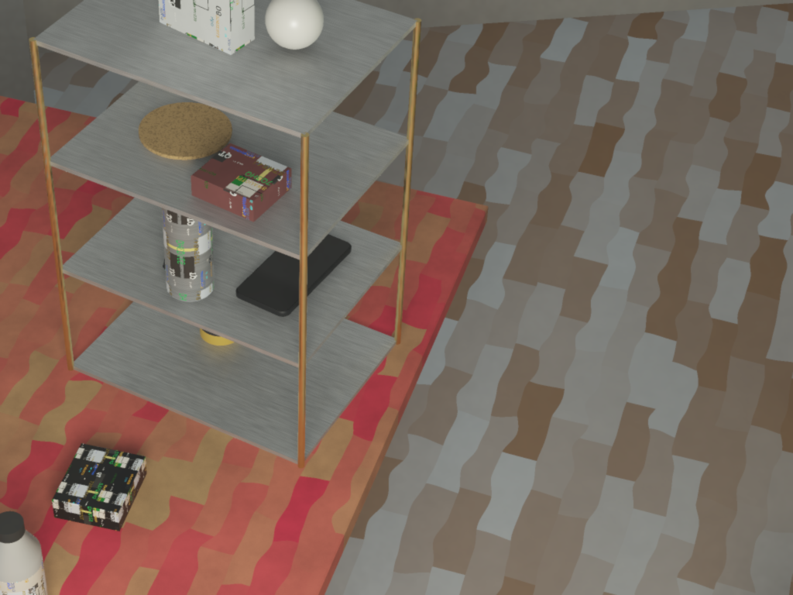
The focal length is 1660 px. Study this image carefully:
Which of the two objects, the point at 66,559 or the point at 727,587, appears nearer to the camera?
the point at 66,559

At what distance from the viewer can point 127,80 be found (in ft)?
12.33

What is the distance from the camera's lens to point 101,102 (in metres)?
3.69

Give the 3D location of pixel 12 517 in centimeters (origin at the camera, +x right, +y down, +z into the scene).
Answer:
(-37.4, 21.4, 161.8)

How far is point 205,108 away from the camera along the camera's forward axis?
1.85 metres

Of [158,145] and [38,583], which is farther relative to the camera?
[158,145]

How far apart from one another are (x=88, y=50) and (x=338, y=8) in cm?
26.6

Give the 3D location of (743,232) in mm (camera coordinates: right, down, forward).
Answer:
(720, -136, 3448)

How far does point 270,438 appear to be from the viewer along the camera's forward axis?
6.235 ft

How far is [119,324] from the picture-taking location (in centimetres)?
203.3

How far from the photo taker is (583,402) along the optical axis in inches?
120.08

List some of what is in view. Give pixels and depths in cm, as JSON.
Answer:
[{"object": "phone", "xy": [283, 276], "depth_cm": 186.9}, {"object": "coaster", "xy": [185, 131], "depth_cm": 181.9}]

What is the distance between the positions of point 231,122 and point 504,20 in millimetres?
2263

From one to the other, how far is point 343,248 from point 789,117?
2115 millimetres

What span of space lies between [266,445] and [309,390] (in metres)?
0.10

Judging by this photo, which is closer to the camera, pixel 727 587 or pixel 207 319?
pixel 207 319

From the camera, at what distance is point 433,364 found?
3.11m

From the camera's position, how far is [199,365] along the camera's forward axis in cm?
198.5
